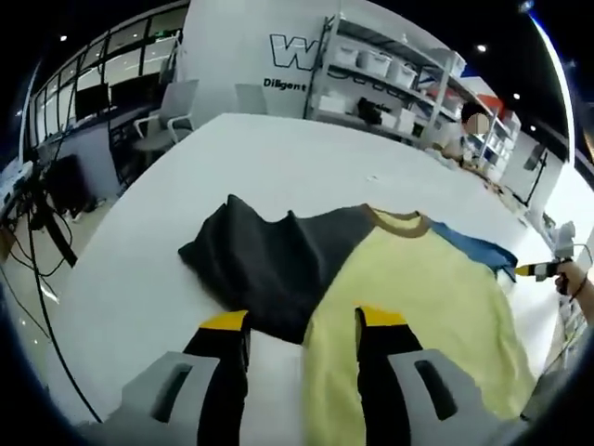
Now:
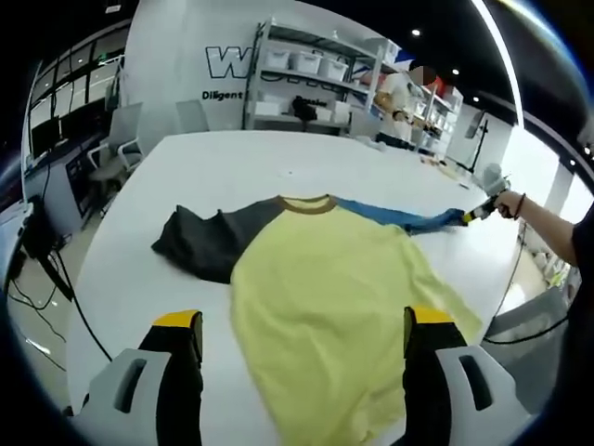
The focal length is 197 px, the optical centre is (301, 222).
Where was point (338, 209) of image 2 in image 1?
[431, 234]
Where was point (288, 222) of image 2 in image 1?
[379, 244]
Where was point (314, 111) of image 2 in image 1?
[379, 115]
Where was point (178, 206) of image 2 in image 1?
[231, 197]
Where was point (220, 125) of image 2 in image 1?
[280, 115]
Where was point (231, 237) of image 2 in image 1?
[307, 254]
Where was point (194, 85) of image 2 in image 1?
[256, 70]
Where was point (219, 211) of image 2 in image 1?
[290, 213]
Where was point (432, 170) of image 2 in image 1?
[494, 198]
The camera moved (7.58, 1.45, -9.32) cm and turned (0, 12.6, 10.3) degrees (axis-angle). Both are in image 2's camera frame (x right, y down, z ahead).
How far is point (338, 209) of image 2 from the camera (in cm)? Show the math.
In image 1: (431, 234)
Lens distortion: too large to triangulate
Depth by eye ~ 41.5 cm
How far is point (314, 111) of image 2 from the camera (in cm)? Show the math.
In image 1: (379, 115)
Lens distortion: too large to triangulate
Depth by eye ~ 210.7 cm
